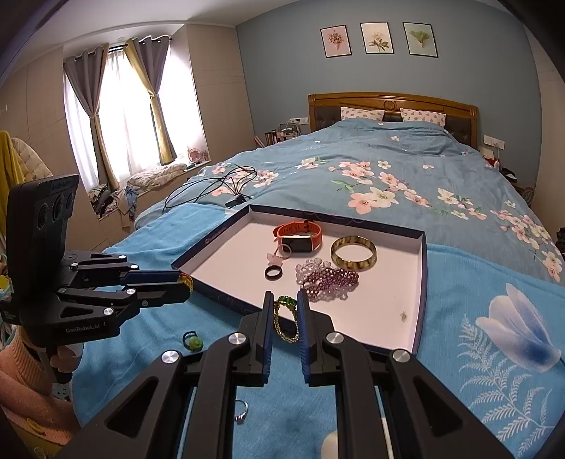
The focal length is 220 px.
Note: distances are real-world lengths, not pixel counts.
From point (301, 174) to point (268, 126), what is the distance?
7.668 feet

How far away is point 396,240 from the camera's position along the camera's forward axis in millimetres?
277

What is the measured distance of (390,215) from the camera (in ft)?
1.53

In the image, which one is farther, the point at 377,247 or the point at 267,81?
the point at 267,81

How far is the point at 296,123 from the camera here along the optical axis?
7.687 ft

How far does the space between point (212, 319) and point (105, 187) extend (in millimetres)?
2238

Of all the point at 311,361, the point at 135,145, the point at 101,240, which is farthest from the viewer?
the point at 135,145

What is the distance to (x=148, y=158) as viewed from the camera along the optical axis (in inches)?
80.44

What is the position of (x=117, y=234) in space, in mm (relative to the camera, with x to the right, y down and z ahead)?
(-1586, -92, 1625)

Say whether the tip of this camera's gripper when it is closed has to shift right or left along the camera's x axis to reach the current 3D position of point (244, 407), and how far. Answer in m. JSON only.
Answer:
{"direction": "left", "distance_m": 0.034}

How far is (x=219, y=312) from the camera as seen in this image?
23.4 centimetres

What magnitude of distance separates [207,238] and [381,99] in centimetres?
217.2

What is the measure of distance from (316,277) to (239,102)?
2.95 m

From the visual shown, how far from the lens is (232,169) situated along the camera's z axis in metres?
1.10

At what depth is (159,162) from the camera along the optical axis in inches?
85.43

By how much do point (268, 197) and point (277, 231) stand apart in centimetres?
31.3

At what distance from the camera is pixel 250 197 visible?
30.38 inches

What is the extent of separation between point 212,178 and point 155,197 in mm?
1334

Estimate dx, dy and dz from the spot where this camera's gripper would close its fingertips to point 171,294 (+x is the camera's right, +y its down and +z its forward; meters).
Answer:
(-0.091, 0.003, 0.024)

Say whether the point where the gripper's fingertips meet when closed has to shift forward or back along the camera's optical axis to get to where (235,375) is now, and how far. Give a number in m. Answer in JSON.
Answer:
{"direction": "back", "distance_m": 0.063}

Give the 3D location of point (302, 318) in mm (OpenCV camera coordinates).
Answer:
(9, 33, 94)

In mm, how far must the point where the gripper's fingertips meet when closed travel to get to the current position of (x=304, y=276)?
130

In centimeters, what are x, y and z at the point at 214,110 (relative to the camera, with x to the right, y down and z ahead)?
(-82.6, -161.3, 215.2)

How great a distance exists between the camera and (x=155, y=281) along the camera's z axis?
6.33 inches

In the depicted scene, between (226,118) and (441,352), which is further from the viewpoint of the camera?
(226,118)

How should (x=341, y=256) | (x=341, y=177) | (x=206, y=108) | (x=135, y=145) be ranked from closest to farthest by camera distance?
1. (x=341, y=256)
2. (x=341, y=177)
3. (x=135, y=145)
4. (x=206, y=108)

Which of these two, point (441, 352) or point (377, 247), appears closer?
point (441, 352)
